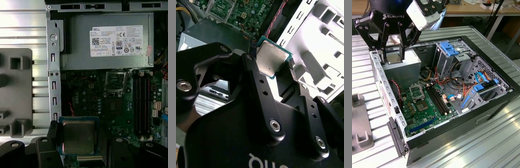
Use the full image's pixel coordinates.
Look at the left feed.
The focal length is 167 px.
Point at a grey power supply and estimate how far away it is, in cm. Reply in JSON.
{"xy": [110, 41], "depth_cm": 24.1}
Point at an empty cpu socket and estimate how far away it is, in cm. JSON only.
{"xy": [116, 79], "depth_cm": 38.7}
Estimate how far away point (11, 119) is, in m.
0.401
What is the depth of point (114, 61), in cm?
24.4
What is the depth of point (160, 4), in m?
0.229
